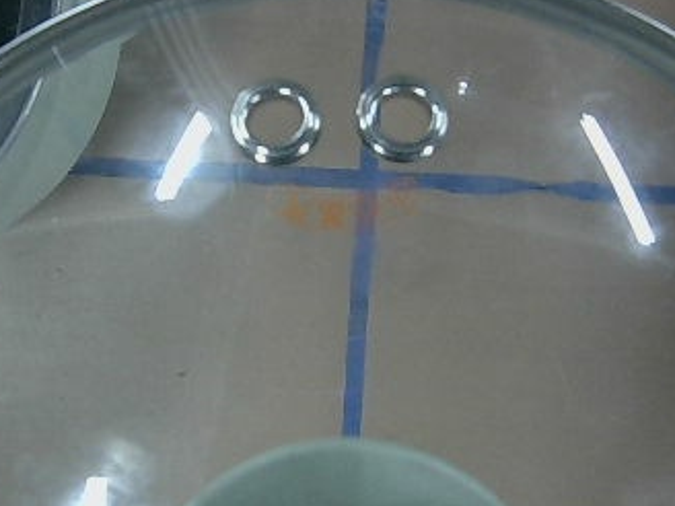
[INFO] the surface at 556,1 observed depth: 20.3cm.
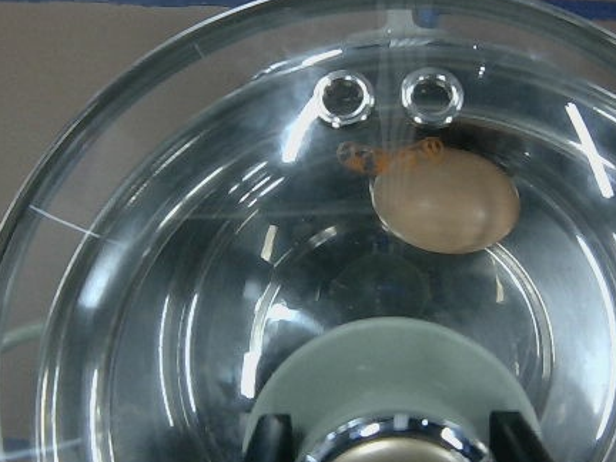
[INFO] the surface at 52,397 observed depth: 21.6cm.
